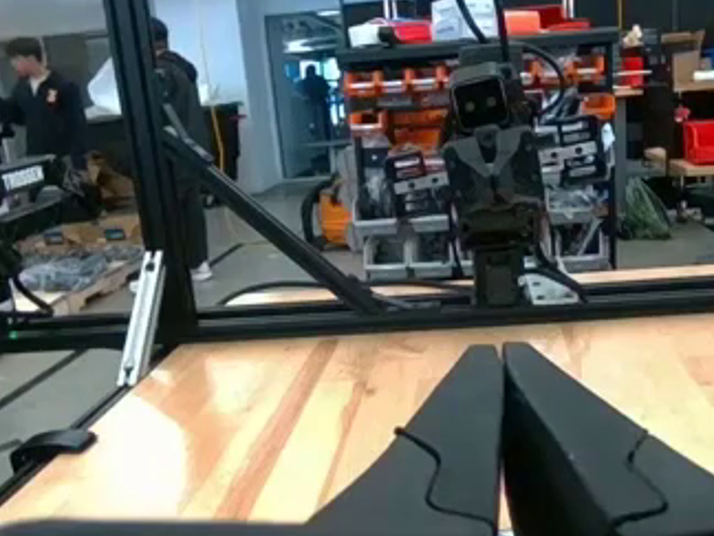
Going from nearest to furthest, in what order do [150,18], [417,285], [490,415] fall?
[490,415] < [150,18] < [417,285]

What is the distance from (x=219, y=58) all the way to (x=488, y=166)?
509.4 cm

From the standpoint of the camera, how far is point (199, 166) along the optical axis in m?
0.769

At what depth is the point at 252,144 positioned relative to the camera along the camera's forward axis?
5.368m

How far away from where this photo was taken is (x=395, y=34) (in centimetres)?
244.8

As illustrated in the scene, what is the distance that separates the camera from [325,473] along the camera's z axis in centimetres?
50.7

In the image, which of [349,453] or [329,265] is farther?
[329,265]

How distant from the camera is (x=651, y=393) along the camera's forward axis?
554 millimetres

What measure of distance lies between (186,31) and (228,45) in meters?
0.319

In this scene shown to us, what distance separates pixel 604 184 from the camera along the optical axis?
223.3cm

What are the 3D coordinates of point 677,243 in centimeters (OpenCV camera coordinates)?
(159.0, -11.9, 337.4)

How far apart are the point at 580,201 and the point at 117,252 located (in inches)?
109.86

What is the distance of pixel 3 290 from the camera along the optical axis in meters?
0.840

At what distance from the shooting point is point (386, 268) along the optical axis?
235.7cm

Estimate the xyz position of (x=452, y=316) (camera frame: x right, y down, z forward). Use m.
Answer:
(0.103, 0.051, 0.749)

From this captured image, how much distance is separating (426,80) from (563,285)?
5.600 ft

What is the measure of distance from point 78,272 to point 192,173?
337.2 centimetres

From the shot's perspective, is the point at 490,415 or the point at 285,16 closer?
the point at 490,415

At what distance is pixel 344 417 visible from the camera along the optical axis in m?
0.587

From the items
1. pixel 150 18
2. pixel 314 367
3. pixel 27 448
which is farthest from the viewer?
pixel 150 18

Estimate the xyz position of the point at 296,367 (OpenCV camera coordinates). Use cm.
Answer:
(-5.7, 9.6, 70.7)

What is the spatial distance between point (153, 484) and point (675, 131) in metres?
2.328
